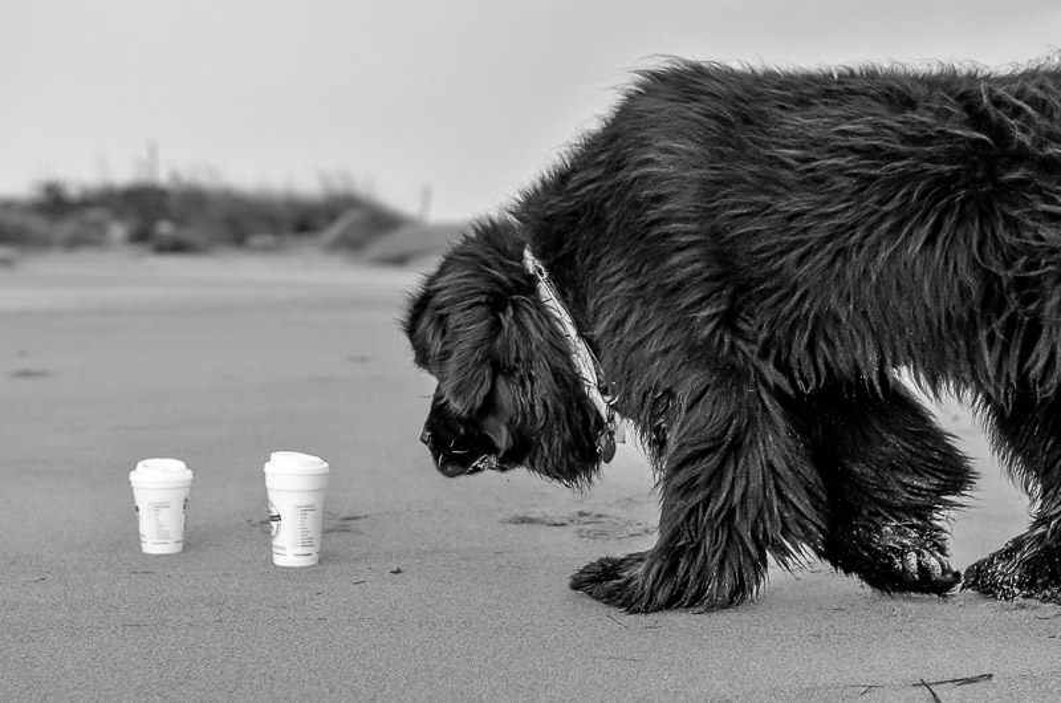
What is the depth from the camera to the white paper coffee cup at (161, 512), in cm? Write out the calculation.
Edge pixels: (159, 458), (159, 555)
Actual size across the view: about 24.8 cm
Size in the image = 555 - 458 = 97 px
Focal length: about 1390 px
Distance from the camera = focal length * actual size / size in the image = 1390 * 24.8 / 97 = 355.4 cm
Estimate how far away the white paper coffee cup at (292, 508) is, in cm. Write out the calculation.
Edge pixels: (296, 451), (296, 567)
Actual size across the view: about 28.8 cm
Size in the image = 567 - 451 = 116 px
Distance from the camera = focal length * actual size / size in the image = 1390 * 28.8 / 116 = 345.1 cm
